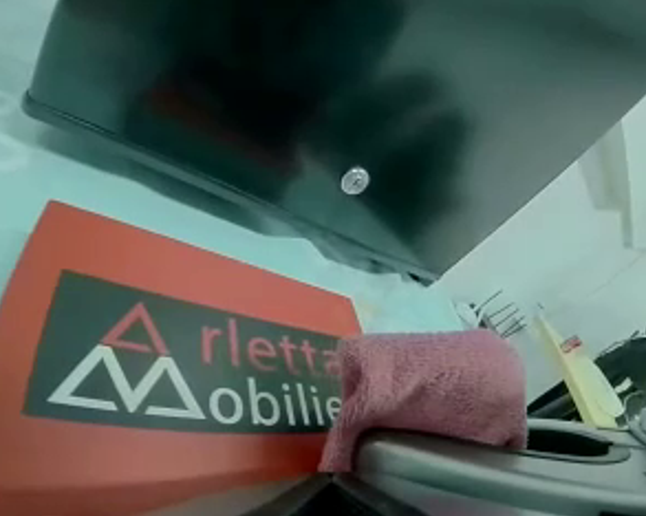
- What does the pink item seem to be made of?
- It seems to be made of soft, fuzzy fabric like terry cloth.
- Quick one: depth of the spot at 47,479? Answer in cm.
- 6 centimetres
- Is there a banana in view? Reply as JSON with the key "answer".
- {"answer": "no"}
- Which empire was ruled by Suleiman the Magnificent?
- Suleiman the Magnificent ruled the Ottoman Empire.
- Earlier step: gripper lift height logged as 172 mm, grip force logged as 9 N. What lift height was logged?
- 172 mm
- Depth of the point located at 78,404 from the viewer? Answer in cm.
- 7 centimetres
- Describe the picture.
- A folded pink cloth rests on a grey plastic-looking object beside a red item with a dark printed label, beneath a large dark glossy panel.
